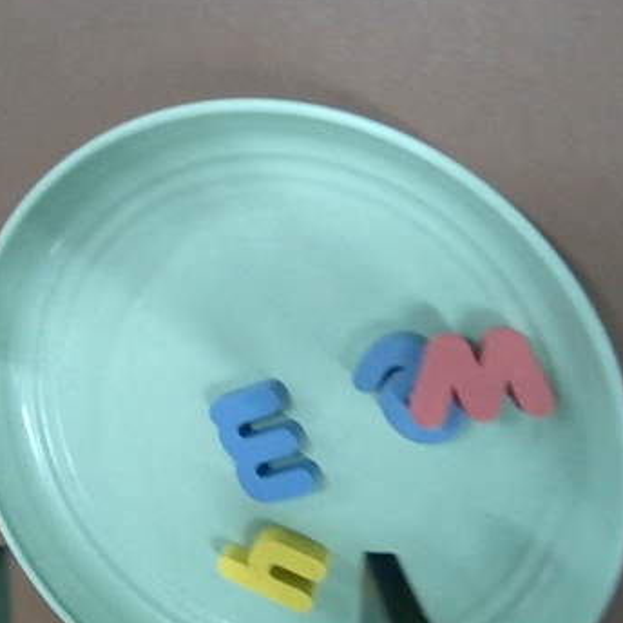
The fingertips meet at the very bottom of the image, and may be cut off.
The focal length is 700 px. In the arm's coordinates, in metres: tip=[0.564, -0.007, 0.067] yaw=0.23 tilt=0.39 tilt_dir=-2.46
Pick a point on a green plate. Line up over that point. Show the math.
Green plate: pixel (100, 250)
Where the gripper would land: (264, 481)
Error right in the image ≈ -0.054 m
Error up in the image ≈ 0.071 m
Image right, in the arm's axes = (cos(yaw), sin(yaw)) = (cos(0.23), sin(0.23)) = (0.974, 0.228)
Image up, in the arm's axes = (-sin(yaw), cos(yaw)) = (-0.228, 0.974)
Move = error right * image right + error up * image up = -0.054 * (0.974, 0.228) + 0.071 * (-0.228, 0.974) = (-0.069, 0.057) m
New position = tip + move = (0.564, -0.007) + (-0.069, 0.057) = (0.495, 0.050) m
Length of the move = sqrt((-0.069)^2 + 0.057^2) = 0.089 m
Lined up before moving (within 0.02 m)? 0.089 >= 0.02, so no
